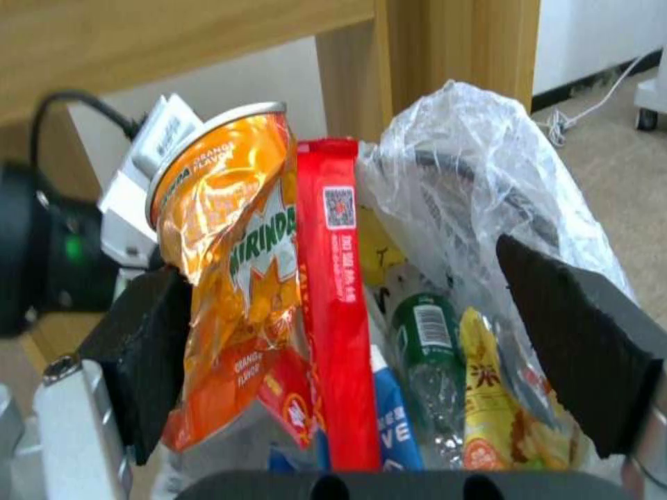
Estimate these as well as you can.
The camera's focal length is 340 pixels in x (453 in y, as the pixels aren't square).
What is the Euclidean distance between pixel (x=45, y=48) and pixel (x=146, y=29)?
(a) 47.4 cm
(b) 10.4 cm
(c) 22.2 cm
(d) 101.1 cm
(b)
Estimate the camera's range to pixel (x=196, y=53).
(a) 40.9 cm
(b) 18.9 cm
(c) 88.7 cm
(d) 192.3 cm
(a)
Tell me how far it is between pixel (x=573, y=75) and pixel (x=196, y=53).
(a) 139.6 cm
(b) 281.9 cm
(a)
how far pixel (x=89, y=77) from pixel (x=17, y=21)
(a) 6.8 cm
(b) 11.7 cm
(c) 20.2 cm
(a)
